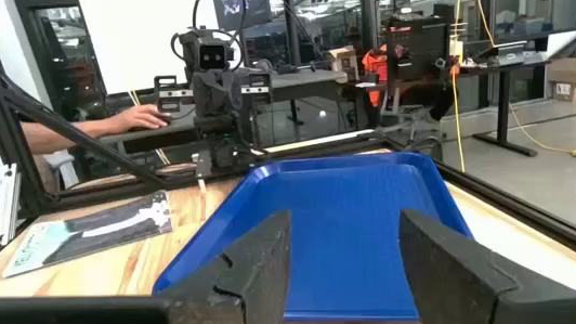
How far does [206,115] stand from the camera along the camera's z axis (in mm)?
708

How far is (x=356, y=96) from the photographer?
2.709 metres

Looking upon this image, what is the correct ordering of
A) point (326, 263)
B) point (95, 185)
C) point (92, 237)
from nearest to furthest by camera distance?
point (326, 263) → point (92, 237) → point (95, 185)

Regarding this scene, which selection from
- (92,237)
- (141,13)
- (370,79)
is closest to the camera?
(92,237)

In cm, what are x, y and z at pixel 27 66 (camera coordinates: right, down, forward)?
(-216.4, -79.6, 309.9)

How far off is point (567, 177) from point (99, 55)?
11.938 feet

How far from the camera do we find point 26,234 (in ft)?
2.009

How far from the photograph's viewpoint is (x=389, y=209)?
1.644 feet

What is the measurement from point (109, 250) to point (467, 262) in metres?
0.550

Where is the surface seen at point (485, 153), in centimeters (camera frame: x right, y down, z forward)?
(173.8, -7.6, 293.9)

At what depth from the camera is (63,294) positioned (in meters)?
0.438

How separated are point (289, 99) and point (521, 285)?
3.651 ft

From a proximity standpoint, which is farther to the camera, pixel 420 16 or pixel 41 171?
pixel 420 16

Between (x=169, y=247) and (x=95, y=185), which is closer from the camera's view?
(x=169, y=247)

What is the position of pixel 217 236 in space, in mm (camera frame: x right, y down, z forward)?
(-96, 103, 493)

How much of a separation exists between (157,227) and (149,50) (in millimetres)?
2741

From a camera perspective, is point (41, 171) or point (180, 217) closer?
point (180, 217)

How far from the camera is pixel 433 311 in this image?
8.0 cm

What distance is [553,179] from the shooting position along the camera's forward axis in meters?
2.310

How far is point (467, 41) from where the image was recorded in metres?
2.513

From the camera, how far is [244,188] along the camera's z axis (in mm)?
607

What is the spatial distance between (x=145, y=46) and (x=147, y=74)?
0.732 ft

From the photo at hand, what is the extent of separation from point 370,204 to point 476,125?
3444 millimetres
